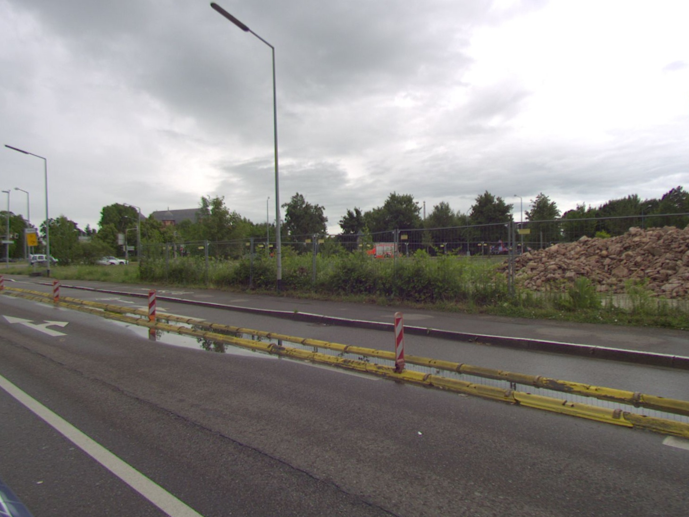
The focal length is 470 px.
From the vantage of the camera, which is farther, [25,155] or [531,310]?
[25,155]

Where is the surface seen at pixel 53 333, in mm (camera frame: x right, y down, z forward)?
(-5927, 1467, 9881)

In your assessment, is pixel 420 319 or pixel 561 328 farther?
pixel 420 319

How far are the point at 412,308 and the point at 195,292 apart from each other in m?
10.2

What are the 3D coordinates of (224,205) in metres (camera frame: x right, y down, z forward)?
(-8.55, -3.72, 33.94)

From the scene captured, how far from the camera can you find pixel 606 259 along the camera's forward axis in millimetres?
17404

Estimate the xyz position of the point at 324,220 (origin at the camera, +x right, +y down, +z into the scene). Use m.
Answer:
(-2.86, -5.66, 71.30)

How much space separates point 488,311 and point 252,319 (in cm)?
569

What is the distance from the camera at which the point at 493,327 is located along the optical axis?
29.6 ft

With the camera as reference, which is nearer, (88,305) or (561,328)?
(561,328)

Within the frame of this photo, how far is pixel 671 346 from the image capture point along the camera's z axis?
22.3 ft

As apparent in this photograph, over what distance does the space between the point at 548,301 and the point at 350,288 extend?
594 cm

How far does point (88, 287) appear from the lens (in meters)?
24.4

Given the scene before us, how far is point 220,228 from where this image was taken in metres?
32.6

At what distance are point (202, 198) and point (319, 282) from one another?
20.1m

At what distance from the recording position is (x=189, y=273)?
71.7ft

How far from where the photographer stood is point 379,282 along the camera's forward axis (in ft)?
43.8

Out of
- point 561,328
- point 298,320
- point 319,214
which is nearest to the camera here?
point 561,328

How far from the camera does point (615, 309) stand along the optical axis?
29.5 feet

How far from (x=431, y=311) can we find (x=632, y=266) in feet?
29.9

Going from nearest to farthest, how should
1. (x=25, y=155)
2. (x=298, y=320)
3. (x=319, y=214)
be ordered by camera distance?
(x=298, y=320) → (x=25, y=155) → (x=319, y=214)

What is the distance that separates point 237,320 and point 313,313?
72.5 inches

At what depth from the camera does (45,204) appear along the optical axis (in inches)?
1357
